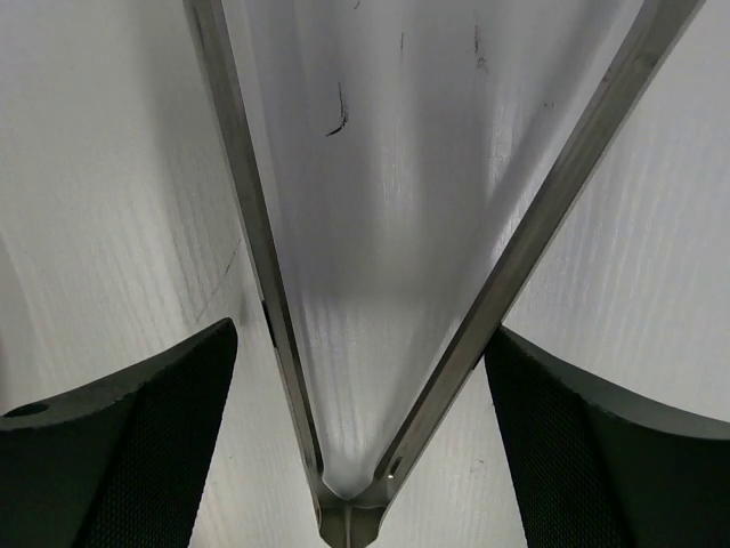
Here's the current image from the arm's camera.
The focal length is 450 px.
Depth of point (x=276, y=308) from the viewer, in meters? Roughly 0.154 meters from the viewpoint.
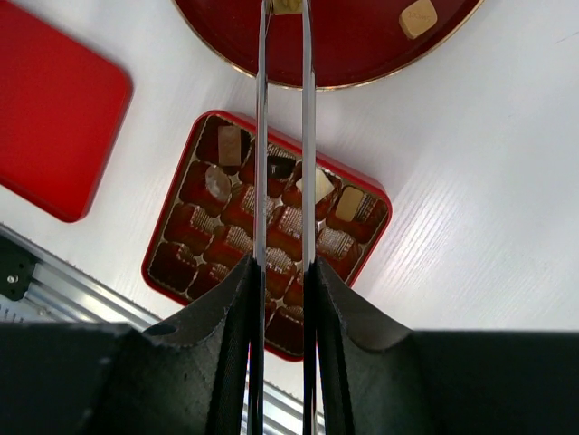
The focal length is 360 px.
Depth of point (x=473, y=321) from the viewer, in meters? Roughly 0.353 meters from the viewpoint.
